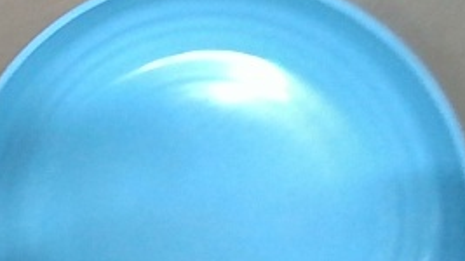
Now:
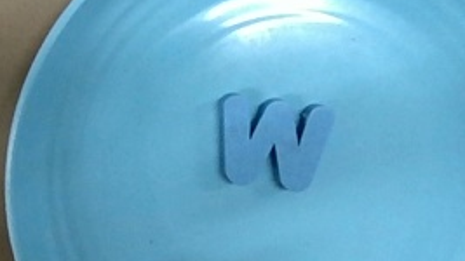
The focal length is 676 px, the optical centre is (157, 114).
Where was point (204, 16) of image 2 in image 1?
[151, 68]
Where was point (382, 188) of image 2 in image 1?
[292, 240]
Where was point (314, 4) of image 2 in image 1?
[245, 70]
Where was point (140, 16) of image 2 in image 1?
[92, 63]
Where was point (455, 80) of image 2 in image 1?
[362, 151]
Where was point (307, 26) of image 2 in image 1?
[237, 89]
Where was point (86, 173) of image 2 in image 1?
[28, 196]
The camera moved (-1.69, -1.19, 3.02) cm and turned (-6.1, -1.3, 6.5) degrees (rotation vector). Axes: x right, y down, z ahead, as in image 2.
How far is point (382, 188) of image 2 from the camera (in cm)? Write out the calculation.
Same point in image 1: (292, 240)
Lens distortion: small
Without the rotation = (292, 240) rotated by (6.1, 1.3, -6.5) degrees = (315, 151)
Shift in x = 315 − 382 = -67 px
Pixels from centre = 315 − 157 = 158 px
Depth = (focal length × move right − pixels from centre × move ahead) / shift = (676 × (-1.69) − 158 × 3.02) / (-67) = (-1142.44 − 477.16) / (-67) = -1619.6 / (-67) = 24.2 cm
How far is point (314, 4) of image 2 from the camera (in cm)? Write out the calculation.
Same point in image 1: (245, 70)
Lens distortion: small
Without the rotation = (245, 70) rotated by (6.1, 1.3, -6.5) degrees = (252, -14)
Shift in x = 252 − 314 = -62 px
Pixels from centre = 252 − 157 = 95 px
Depth = (focal length × move right − pixels from centre × move ahead) / shift = (676 × (-1.69) − 95 × 3.02) / (-62) = (-1142.44 − 286.9) / (-62) = -1429.34 / (-62) = 23.1 cm
